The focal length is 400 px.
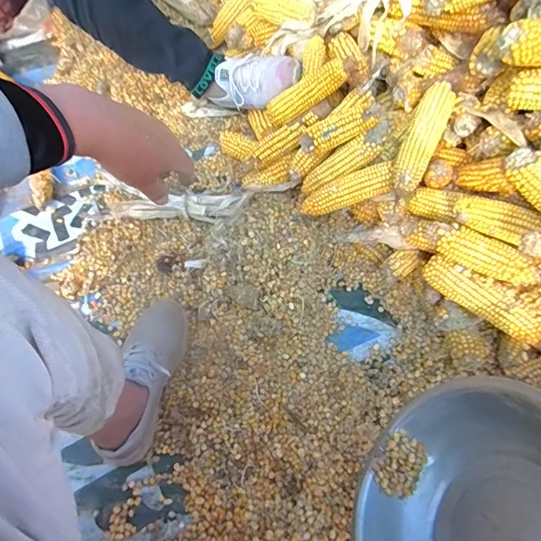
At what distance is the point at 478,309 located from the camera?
1.829ft

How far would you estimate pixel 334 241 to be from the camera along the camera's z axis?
0.750m

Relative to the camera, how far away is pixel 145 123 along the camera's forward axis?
0.348 m

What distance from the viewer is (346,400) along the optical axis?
0.638 m

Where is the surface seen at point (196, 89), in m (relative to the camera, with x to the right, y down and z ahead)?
(-0.148, -0.364, 0.806)

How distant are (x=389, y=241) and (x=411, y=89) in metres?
0.265

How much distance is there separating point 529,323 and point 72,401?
0.549 m

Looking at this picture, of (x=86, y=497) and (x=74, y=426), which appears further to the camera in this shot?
(x=86, y=497)

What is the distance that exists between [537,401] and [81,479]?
599 mm

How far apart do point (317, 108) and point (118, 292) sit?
49.2cm

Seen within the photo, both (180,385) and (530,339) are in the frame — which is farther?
(180,385)

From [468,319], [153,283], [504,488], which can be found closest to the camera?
[504,488]

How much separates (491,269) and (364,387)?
0.881ft

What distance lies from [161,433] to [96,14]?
719 mm

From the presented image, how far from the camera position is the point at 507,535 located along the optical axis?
0.407m

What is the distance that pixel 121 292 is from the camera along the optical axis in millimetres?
723

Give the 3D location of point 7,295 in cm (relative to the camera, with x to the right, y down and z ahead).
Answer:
(-18.1, 1.7, 27.5)

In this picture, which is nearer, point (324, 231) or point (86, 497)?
point (86, 497)

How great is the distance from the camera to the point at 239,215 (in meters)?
0.729

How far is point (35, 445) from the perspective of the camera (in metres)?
0.315

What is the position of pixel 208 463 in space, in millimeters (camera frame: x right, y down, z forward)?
(-93, 289, 600)

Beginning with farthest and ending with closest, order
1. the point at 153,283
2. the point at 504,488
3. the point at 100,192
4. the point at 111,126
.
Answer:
the point at 100,192
the point at 153,283
the point at 504,488
the point at 111,126

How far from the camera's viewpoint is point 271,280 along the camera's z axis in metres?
0.681
